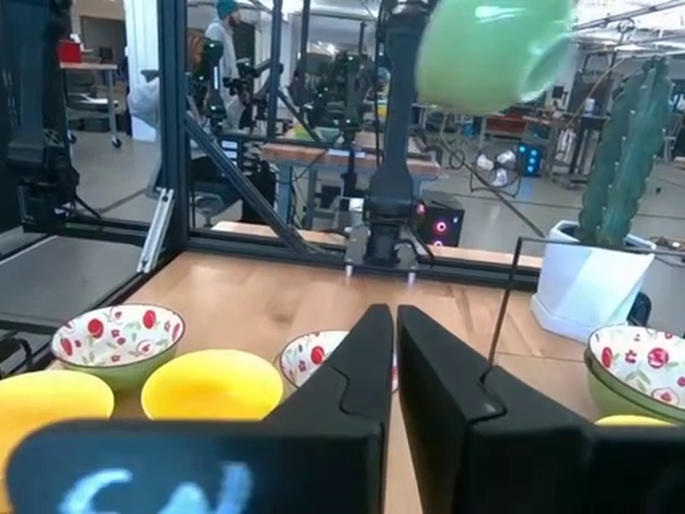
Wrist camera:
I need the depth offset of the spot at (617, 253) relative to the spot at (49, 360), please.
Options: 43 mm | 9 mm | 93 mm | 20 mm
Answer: 93 mm
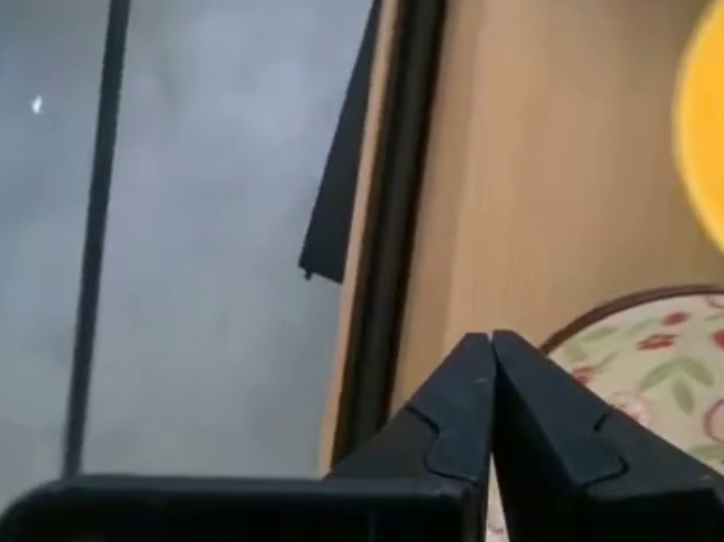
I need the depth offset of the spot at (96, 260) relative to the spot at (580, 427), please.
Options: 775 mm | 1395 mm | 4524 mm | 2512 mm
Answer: 1395 mm
